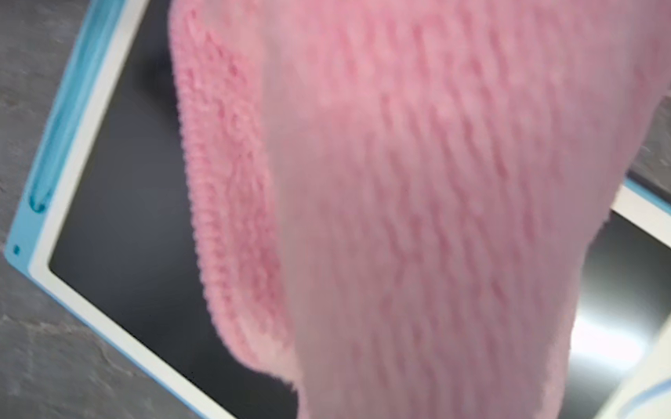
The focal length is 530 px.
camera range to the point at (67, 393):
302 mm.
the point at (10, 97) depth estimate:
259 mm.
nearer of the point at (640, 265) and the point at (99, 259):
The point at (640, 265).
